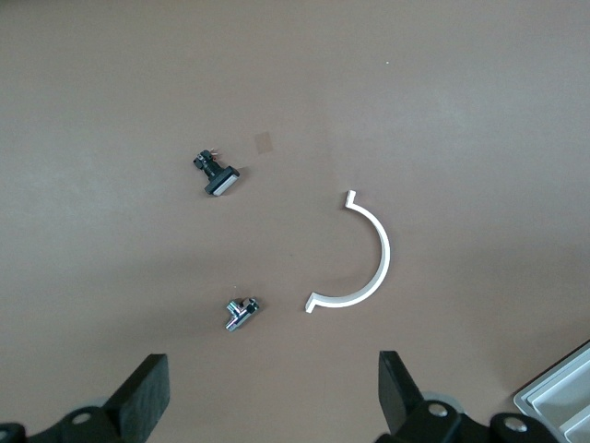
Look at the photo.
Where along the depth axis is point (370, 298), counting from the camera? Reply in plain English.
55.4 centimeters from the camera.

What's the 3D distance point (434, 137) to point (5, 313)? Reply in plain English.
My estimate is 71.9 centimeters.

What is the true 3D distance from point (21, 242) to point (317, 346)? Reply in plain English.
48.8 centimeters

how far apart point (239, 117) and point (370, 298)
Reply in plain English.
I'd say 33.8 centimeters.

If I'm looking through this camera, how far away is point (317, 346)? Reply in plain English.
The depth is 56.3 centimeters.

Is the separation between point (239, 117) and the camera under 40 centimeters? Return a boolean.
False

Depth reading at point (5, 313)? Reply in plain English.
It's roughly 56.1 centimeters from the lens.

